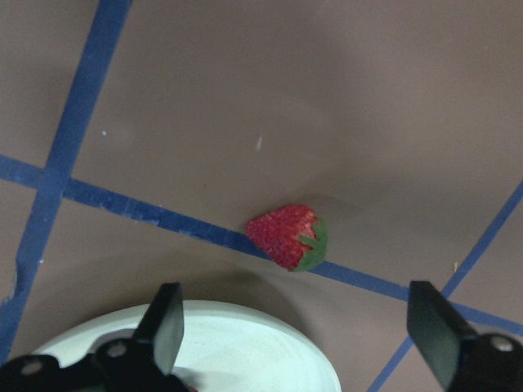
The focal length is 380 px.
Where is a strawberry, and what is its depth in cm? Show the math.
Pixel: (288, 237)
Opposite edges: (268, 212), (319, 263)
Size in pixels = sqrt((319 - 268)**2 + (263 - 212)**2) = 72 px
Actual size ~ 3.3 cm
Depth = focal length * actual size / size in pixels = 380 * 3.3 / 72 = 17.4 cm
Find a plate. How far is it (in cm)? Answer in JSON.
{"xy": [237, 347], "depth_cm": 20.9}
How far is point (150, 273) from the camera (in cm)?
18.5
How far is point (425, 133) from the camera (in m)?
0.19
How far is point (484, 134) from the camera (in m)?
0.20
